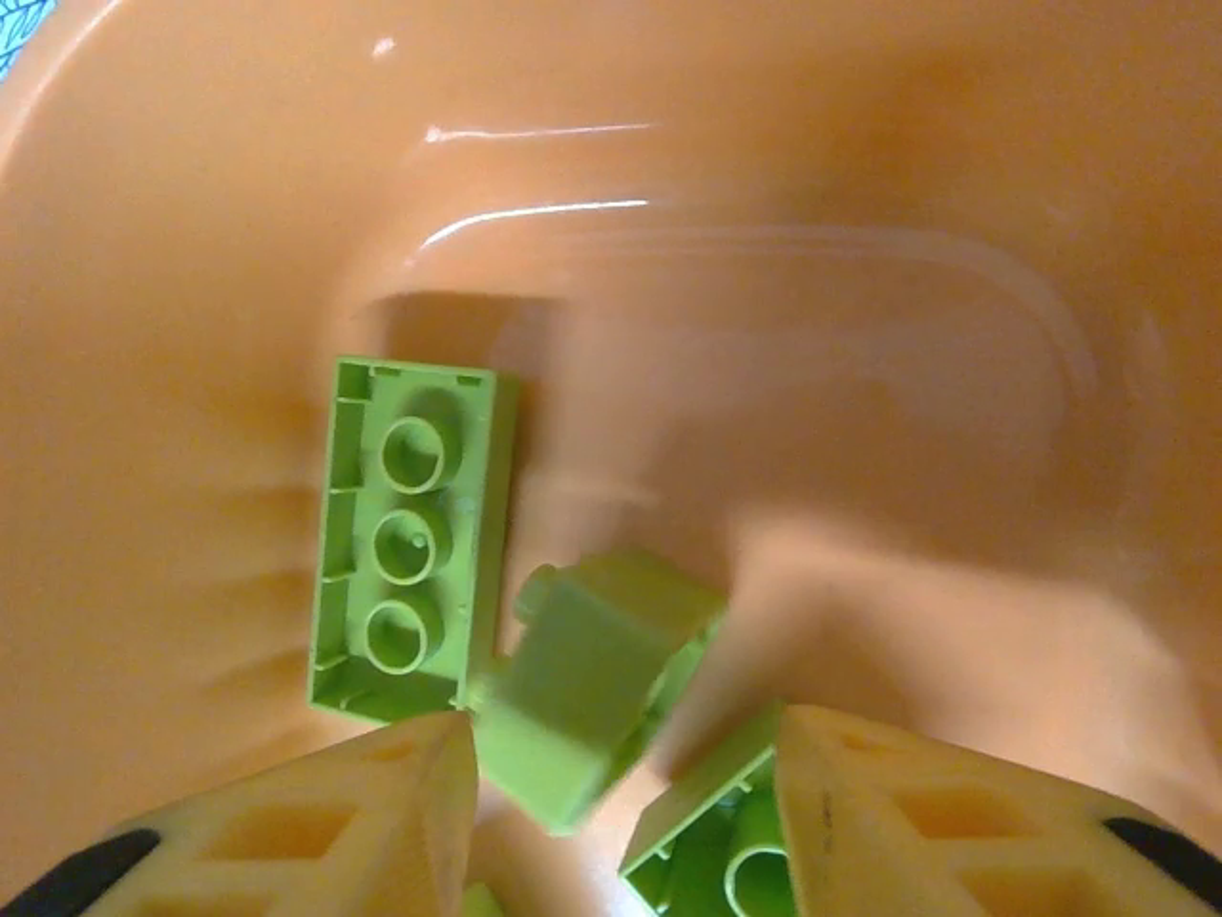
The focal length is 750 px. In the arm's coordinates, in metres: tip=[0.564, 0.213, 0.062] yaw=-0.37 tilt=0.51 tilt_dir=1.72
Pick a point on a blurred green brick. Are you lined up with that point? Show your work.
Blurred green brick: at (583, 677)
Going straight down, the gripper lands at: (632, 732)
Error right in the image: about -0.007 m
Error up in the image: about 0.006 m
Image right, in the arm's axes = (cos(yaw), sin(yaw)) = (cos(-0.37), sin(-0.37)) = (0.932, -0.362)
Image up, in the arm's axes = (-sin(yaw), cos(yaw)) = (0.362, 0.932)
Move = error right * image right + error up * image up = -0.007 * (0.932, -0.362) + 0.006 * (0.362, 0.932) = (-0.004, 0.008) m
New position = tip + move = (0.564, 0.213) + (-0.004, 0.008) = (0.560, 0.221) m
Length of the move = sqrt((-0.004)^2 + 0.008^2) = 0.009 m
Lined up (within 0.02 m)? 0.009 < 0.02, so yes
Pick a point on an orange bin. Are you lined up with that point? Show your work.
Orange bin: at (917, 230)
Going straight down, the gripper lands at: (632, 732)
Error right in the image: about 0.039 m
Error up in the image: about 0.069 m
Image right, in the arm's axes = (cos(yaw), sin(yaw)) = (cos(-0.37), sin(-0.37)) = (0.932, -0.362)
Image up, in the arm's axes = (-sin(yaw), cos(yaw)) = (0.362, 0.932)
Move = error right * image right + error up * image up = 0.039 * (0.932, -0.362) + 0.069 * (0.362, 0.932) = (0.061, 0.050) m
New position = tip + move = (0.564, 0.213) + (0.061, 0.050) = (0.625, 0.263) m
Length of the move = sqrt(0.061^2 + 0.050^2) = 0.079 m
Lined up (within 0.02 m)? 0.079 >= 0.02, so no
